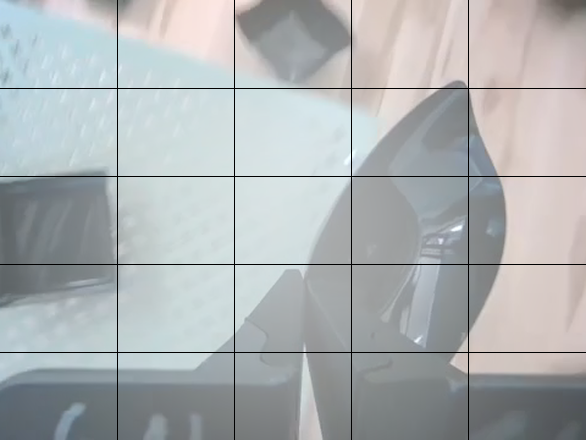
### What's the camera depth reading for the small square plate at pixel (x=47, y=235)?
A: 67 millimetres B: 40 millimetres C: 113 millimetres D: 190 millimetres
D

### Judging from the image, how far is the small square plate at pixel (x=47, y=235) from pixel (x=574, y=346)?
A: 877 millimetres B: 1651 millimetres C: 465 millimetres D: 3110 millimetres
C

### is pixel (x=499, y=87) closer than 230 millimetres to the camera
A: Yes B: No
B

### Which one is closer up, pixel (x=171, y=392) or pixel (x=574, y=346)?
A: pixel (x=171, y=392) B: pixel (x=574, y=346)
A

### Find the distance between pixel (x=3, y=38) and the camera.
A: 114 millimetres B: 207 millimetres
B

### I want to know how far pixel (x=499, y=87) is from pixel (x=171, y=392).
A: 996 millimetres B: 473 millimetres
B

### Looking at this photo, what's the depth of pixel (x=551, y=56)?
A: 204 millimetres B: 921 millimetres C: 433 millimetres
C

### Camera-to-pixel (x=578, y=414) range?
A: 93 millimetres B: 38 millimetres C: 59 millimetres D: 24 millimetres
B

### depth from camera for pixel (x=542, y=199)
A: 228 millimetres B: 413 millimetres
B

